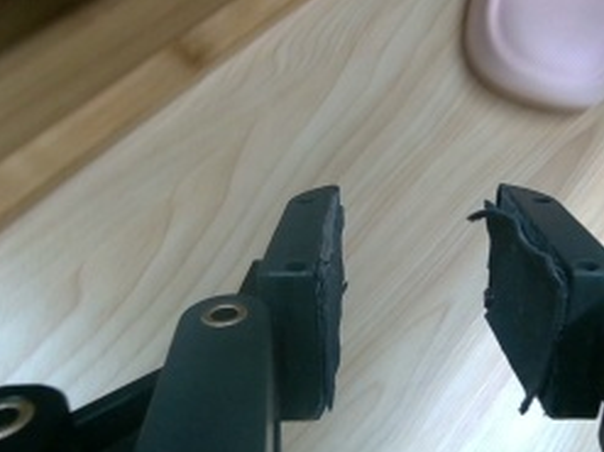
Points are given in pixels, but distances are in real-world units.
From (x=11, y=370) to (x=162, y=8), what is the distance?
0.198m

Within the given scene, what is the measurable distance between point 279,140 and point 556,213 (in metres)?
0.198

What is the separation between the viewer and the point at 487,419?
0.219 m

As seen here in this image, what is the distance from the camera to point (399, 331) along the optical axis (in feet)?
0.772

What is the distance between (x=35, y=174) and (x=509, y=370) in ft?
0.757

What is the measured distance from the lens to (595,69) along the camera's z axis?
10.60 inches

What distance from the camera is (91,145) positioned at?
266mm

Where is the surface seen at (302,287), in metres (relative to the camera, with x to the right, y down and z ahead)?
(0.000, 0.009, 0.082)

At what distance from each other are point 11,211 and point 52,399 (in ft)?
0.689

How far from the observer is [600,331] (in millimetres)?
76

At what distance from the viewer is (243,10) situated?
1.012 ft

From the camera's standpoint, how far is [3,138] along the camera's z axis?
0.882 feet

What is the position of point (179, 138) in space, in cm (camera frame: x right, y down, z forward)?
(-5.9, -4.3, 27.7)

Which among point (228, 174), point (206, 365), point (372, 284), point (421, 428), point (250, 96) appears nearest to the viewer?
point (206, 365)

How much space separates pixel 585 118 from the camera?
290 mm

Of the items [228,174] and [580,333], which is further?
[228,174]

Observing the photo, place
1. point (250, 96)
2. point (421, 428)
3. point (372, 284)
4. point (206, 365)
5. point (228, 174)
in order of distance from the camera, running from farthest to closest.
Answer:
point (250, 96)
point (228, 174)
point (372, 284)
point (421, 428)
point (206, 365)

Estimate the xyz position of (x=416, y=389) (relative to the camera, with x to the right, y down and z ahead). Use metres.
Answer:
(0.050, 0.071, 0.224)

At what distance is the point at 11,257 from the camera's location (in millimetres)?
248

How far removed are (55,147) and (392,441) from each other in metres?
0.201

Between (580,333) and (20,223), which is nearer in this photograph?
(580,333)

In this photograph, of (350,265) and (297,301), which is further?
(350,265)

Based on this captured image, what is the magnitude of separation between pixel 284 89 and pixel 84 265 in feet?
0.435
